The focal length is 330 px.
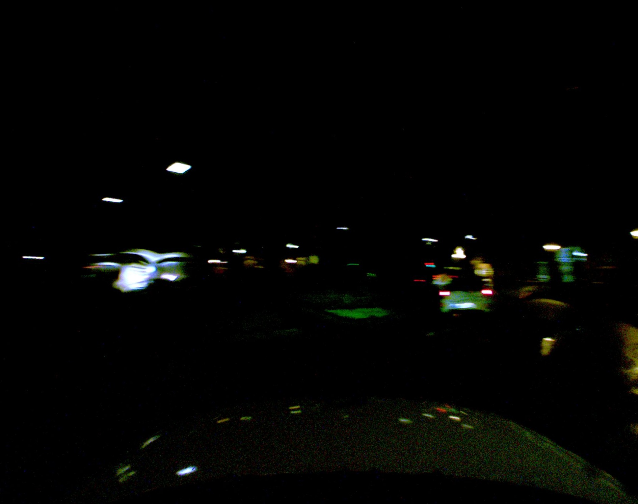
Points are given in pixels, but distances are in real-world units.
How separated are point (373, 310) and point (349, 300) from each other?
2.06 meters

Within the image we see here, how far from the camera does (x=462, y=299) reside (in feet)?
34.5

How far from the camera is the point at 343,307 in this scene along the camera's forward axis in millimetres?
12229

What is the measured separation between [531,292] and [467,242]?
54.7ft

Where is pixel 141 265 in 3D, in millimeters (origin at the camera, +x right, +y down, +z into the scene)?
(-11234, 873, 21456)

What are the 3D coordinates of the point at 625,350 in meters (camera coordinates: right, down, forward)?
(6.20, 1.96, 6.20)

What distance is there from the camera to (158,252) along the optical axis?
881 inches

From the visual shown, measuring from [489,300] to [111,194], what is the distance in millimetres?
11801

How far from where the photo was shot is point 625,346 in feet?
21.4

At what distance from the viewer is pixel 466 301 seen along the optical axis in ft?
34.3

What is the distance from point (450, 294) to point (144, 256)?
19052mm

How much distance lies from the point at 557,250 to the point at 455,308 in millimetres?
23093

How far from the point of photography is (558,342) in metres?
6.85

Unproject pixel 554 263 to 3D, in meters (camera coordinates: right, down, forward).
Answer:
(20.55, 0.99, 27.53)

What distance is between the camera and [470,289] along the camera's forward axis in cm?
1045

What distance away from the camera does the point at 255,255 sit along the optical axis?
61698 millimetres

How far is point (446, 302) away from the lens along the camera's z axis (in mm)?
10869

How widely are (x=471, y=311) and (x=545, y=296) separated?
14139mm
